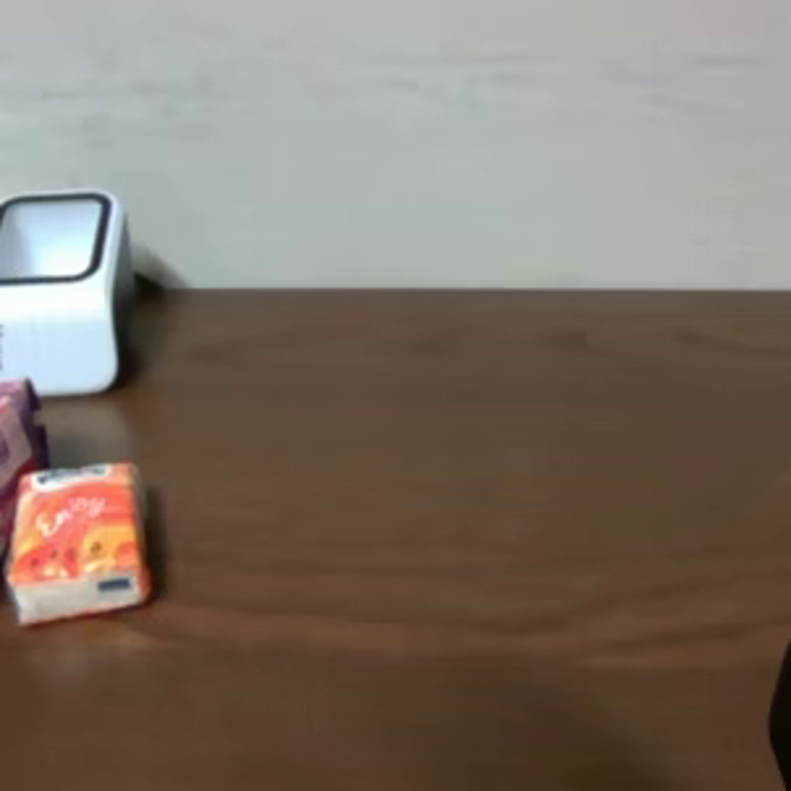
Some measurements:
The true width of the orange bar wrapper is 5.1 cm.
